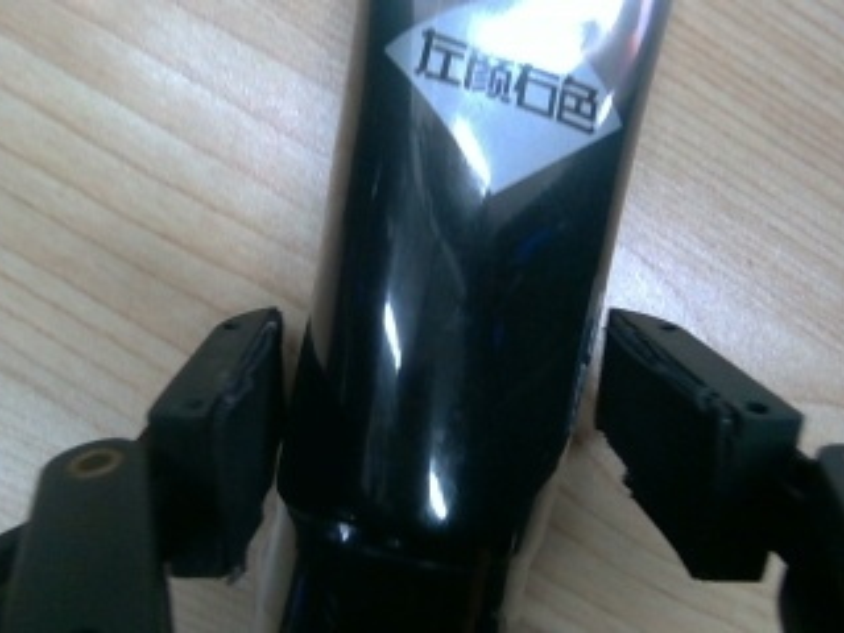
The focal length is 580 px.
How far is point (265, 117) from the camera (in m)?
0.109
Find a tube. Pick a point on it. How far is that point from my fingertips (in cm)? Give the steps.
Where the fingertips would meet: pixel (437, 349), depth: about 11.2 cm
Tube: pixel (468, 243), depth: about 7.1 cm
Forward = object depth - fingertip depth = 7.1 - 11.2 = -4.1 cm
Right of the fingertips: about 0.1 cm
Down from the fingertips: about -1.5 cm
Straight-line distance = sqrt(forward^2 + right^2 + down^2) = sqrt((-4.1)^2 + 0.1^2 + (-1.5)^2) = 4.4 cm
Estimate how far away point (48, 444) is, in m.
0.108
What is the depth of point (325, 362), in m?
0.074
